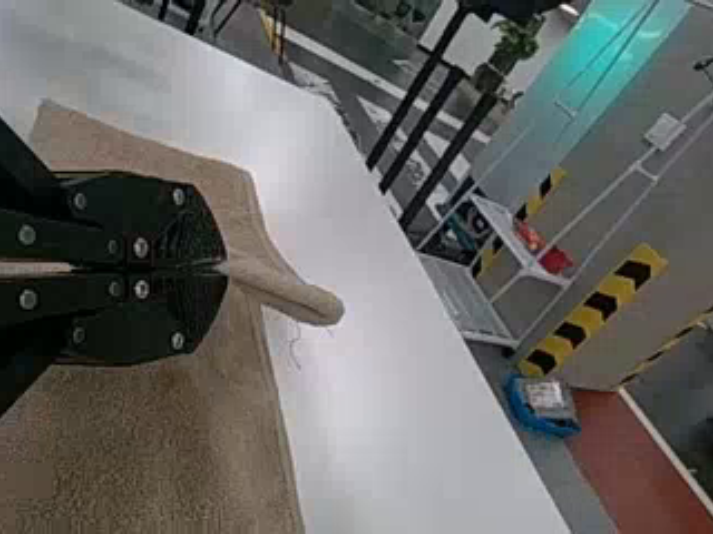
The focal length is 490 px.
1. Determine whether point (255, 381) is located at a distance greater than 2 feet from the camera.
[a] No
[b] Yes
[a]
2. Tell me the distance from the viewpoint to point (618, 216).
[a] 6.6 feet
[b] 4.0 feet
[a]
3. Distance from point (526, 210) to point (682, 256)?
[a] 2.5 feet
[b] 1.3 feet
[a]
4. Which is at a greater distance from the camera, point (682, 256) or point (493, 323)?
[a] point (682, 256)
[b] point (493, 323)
[b]
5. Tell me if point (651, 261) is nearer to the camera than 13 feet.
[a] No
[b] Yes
[b]
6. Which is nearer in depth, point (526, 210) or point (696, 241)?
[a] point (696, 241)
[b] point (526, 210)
[a]
